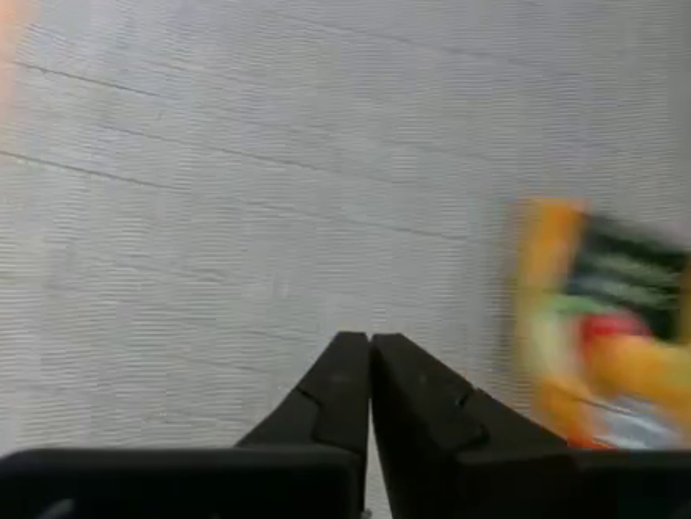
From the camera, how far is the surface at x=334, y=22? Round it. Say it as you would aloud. Fifteen centimetres
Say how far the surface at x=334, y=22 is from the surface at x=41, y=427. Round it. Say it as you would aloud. Thirteen centimetres
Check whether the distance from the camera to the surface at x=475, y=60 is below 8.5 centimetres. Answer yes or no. No
